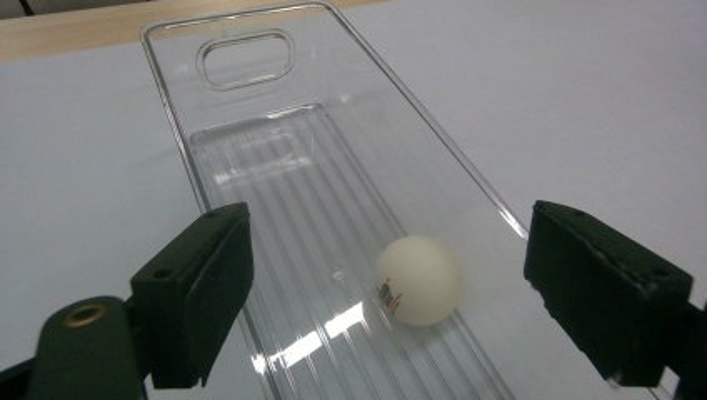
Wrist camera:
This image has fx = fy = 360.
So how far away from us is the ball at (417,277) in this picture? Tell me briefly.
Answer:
150mm from the camera.
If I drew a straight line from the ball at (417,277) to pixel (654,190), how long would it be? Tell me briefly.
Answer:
About 209mm, straight-line.
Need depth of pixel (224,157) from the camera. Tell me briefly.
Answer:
About 221mm from the camera.
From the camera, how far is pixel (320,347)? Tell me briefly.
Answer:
About 166mm from the camera.
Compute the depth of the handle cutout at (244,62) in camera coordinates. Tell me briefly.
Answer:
272mm from the camera.
